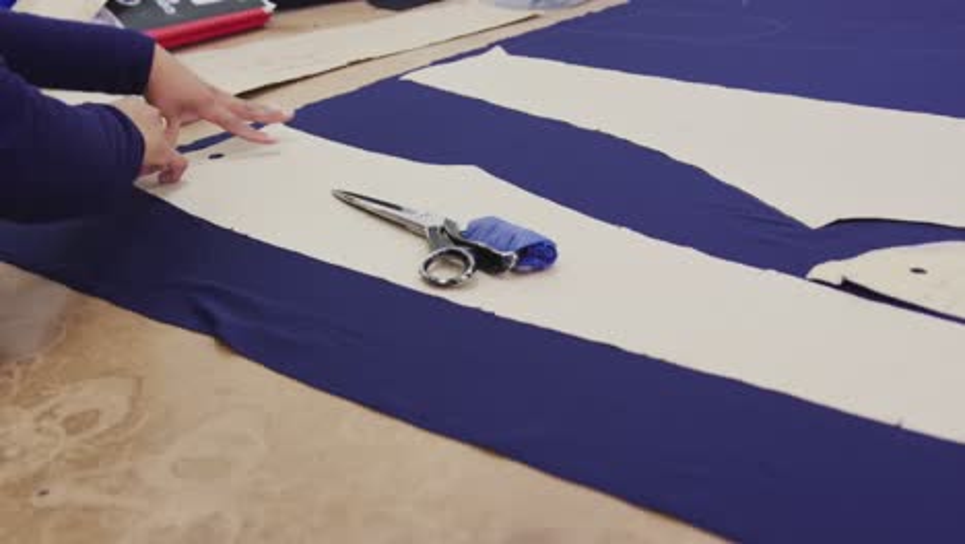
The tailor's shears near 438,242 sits 1.5m from the camera.
